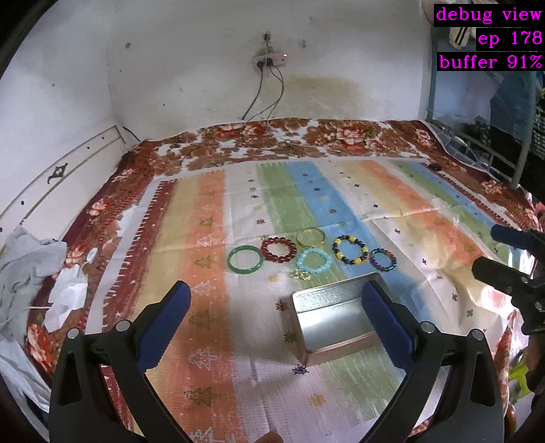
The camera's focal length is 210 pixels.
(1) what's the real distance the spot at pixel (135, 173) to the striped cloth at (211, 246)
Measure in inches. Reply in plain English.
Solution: Straight line: 25.9 inches.
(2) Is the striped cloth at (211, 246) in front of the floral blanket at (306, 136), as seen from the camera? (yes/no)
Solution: Yes.
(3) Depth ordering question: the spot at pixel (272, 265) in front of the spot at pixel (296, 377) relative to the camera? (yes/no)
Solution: No.
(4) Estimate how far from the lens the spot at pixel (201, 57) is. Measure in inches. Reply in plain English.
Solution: Approximately 32.6 inches.
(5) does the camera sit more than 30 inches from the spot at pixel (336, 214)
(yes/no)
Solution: No.
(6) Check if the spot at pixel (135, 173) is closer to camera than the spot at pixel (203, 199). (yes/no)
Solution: No.
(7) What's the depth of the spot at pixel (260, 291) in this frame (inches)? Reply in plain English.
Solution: Depth: 14.0 inches.
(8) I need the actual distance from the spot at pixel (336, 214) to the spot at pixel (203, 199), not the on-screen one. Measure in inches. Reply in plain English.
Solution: The distance is about 15.2 inches.
